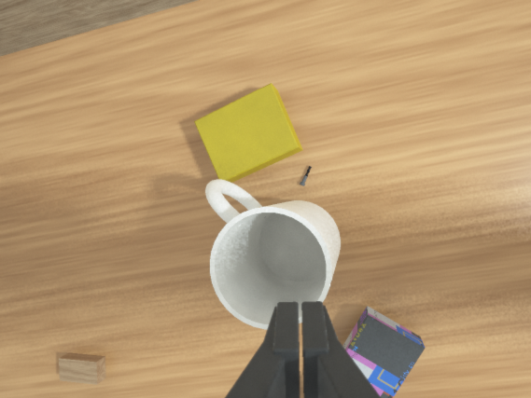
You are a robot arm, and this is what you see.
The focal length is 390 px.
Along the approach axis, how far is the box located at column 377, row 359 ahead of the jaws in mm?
161 mm.

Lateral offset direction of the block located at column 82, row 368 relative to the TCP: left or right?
Left.

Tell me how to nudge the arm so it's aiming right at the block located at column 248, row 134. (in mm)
38 mm left / 32 mm up.

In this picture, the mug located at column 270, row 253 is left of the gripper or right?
Left.

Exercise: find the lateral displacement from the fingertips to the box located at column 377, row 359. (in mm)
63 mm right.

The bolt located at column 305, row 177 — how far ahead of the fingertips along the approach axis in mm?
224 mm.

